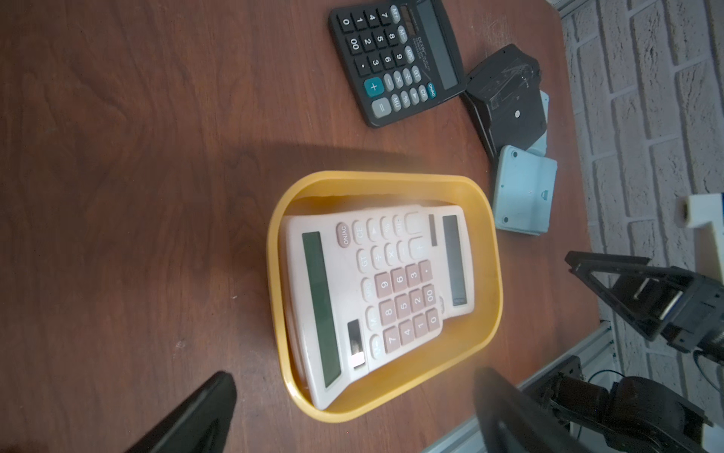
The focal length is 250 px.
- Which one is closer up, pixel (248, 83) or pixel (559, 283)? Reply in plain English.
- Between pixel (248, 83) and pixel (559, 283), the one more in the foreground is pixel (248, 83).
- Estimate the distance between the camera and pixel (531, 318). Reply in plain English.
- From the lens, pixel (531, 318) is about 434 millimetres away.
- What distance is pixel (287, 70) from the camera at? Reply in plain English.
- From the viewpoint of this photo, pixel (287, 70) is 241 millimetres away.
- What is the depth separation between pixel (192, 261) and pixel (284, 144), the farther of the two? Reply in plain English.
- Depth-wise, pixel (284, 144) exceeds pixel (192, 261) by 44 millimetres.
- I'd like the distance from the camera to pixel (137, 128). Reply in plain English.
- The depth at pixel (137, 128) is 179 millimetres.
